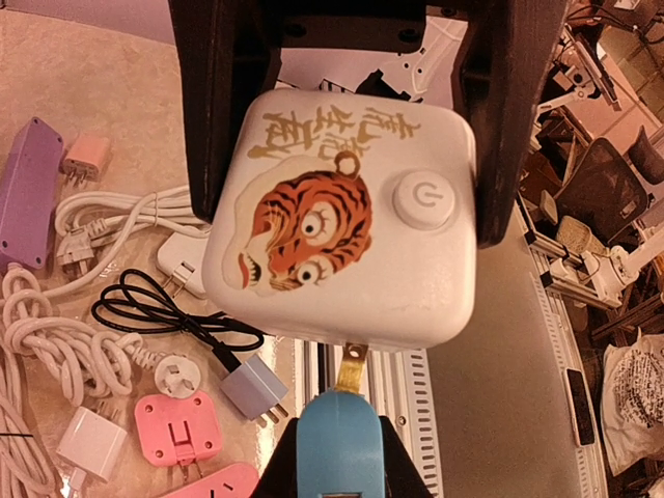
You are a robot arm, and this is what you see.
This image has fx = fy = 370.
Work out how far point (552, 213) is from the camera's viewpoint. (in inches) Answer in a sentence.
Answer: As far as I can tell, point (552, 213) is 52.4 inches from the camera.
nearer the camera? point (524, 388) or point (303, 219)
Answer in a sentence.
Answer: Of point (303, 219) and point (524, 388), the one nearer the lens is point (303, 219).
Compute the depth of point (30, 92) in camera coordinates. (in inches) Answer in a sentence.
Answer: From where the picture was taken, point (30, 92) is about 12.9 inches away.
